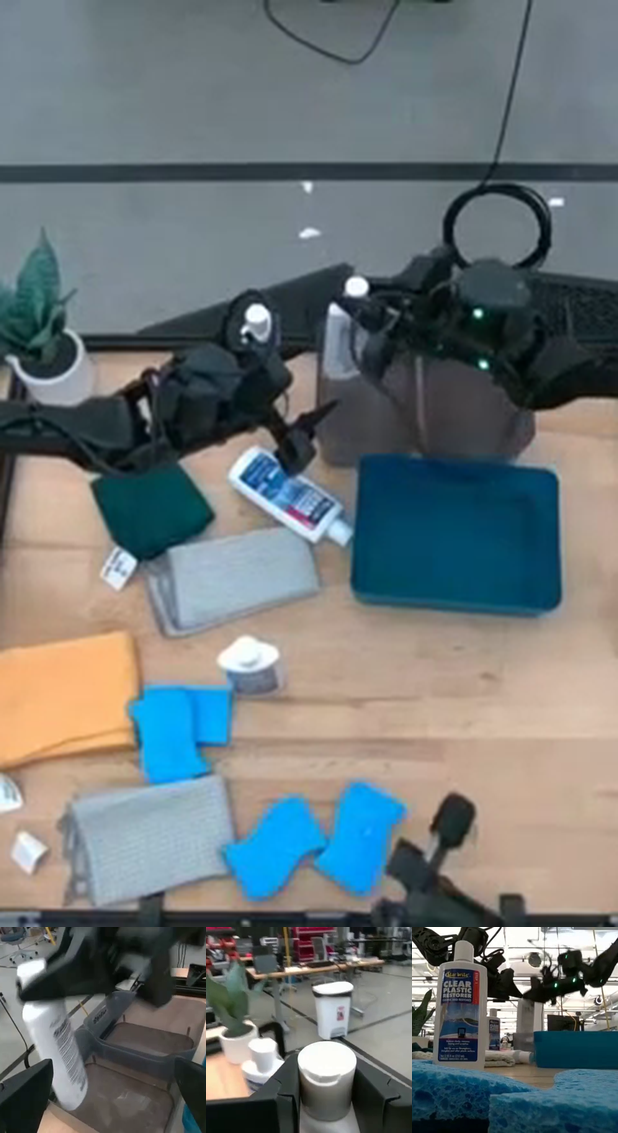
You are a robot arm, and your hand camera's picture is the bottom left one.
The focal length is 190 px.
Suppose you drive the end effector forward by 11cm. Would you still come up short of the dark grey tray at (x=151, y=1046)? yes
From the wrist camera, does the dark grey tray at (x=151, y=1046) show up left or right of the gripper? right
